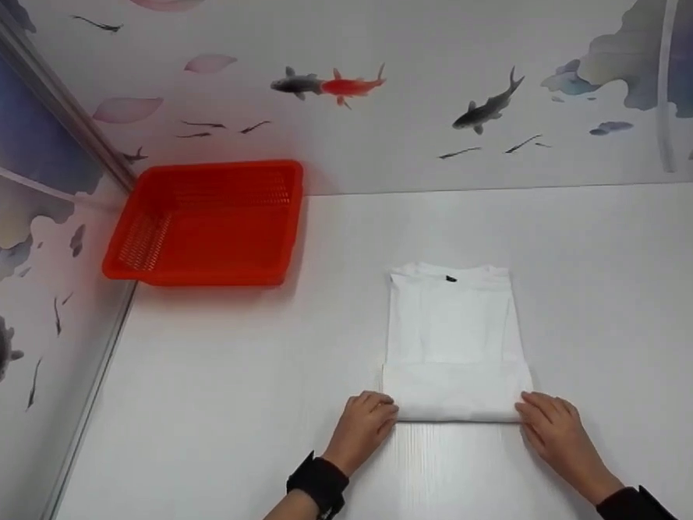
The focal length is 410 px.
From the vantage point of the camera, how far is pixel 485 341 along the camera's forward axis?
68.4 centimetres

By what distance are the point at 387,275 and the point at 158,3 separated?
1.790 feet

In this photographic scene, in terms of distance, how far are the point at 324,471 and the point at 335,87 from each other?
0.581m

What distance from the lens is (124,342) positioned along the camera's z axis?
77.2cm

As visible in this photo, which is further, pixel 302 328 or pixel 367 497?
pixel 302 328

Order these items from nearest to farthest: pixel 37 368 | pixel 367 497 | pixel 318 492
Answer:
pixel 318 492, pixel 367 497, pixel 37 368

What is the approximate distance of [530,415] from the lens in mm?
581

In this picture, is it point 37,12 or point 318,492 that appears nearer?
point 318,492

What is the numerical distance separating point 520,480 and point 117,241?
0.788 m

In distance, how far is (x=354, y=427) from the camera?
1.835ft

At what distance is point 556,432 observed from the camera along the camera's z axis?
1.752 feet

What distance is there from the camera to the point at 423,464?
0.607 m

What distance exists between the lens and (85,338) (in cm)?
78.9

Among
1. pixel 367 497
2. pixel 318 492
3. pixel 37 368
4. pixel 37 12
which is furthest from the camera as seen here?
pixel 37 12

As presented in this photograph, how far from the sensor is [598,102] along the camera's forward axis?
68.0cm

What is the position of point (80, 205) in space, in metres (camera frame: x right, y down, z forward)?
(-0.500, -0.102, 0.787)

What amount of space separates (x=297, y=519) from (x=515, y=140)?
2.293 ft

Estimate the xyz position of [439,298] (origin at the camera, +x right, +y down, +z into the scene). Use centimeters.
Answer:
(16.5, 6.9, 73.3)

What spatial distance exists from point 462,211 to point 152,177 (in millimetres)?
630

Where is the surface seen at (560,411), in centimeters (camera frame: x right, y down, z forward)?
(29.1, 20.6, 55.6)

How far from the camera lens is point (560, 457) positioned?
1.724 ft

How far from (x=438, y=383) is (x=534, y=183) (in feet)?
1.451

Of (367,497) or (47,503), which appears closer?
(367,497)
